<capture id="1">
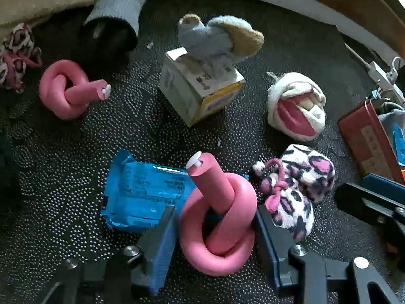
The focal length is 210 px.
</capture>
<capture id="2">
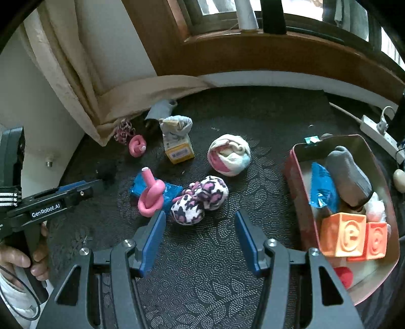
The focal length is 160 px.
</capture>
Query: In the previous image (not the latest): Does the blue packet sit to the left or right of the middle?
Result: left
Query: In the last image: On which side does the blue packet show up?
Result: right
